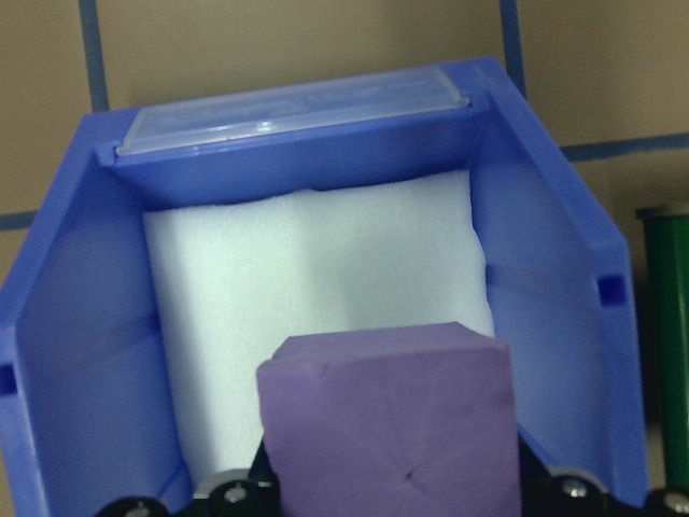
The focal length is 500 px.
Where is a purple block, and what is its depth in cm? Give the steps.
Location: (391, 422)
Edge pixels: (265, 431), (515, 418)
Span in pixels = sqrt((515 - 265)^2 + (431 - 418)^2) = 250 px
Real span: about 5.5 cm
Distance = focal length * real span / span in pixels = 500 * 5.5 / 250 = 11.0 cm
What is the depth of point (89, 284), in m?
0.202
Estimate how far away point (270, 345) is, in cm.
27.1
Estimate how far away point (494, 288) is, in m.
0.257
